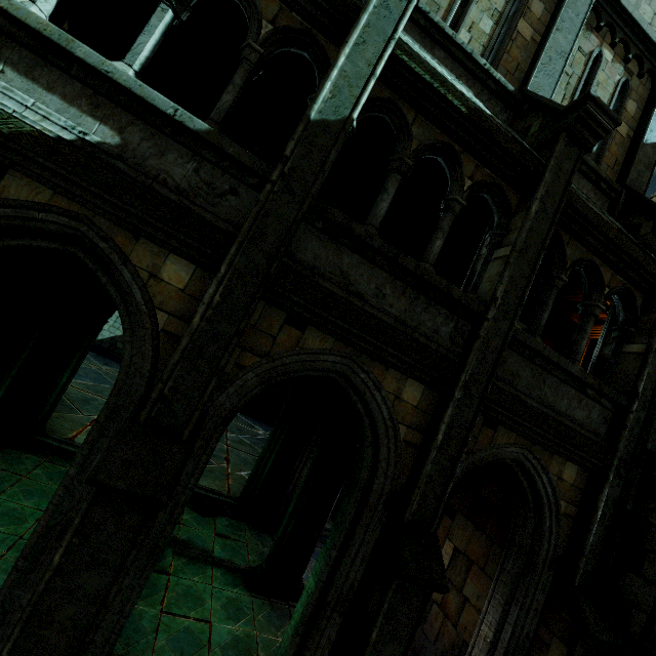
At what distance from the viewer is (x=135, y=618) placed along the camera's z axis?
4.77 m

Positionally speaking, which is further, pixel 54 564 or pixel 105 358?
pixel 105 358

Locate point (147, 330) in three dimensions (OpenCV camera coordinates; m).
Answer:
(-1.90, 0.03, 3.44)

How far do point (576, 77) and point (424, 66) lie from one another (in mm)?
5351

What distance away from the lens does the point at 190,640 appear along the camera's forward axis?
4.88m

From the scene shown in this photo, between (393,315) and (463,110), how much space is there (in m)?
2.94

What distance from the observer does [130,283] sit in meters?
3.39

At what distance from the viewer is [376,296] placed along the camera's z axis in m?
4.16

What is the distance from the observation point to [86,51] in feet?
10.1

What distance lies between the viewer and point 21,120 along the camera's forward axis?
9.45 ft

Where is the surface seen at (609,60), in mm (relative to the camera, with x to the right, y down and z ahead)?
(6290, -5969, 7332)

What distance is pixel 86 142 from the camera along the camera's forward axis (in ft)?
10.3

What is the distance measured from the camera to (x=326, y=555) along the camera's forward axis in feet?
14.1

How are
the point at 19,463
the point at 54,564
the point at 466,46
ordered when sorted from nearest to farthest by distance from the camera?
the point at 54,564 → the point at 466,46 → the point at 19,463

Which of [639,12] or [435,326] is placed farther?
[639,12]

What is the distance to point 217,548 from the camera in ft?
23.5

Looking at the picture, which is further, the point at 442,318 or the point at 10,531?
the point at 10,531

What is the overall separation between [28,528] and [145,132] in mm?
6477

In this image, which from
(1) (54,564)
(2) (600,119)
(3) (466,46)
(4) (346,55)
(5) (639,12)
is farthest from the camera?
(5) (639,12)

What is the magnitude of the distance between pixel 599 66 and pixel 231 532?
44.4 feet

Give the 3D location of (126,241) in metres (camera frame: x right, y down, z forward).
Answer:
(-2.05, -0.88, 3.34)

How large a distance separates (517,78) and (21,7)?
774cm

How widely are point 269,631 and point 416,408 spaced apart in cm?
491
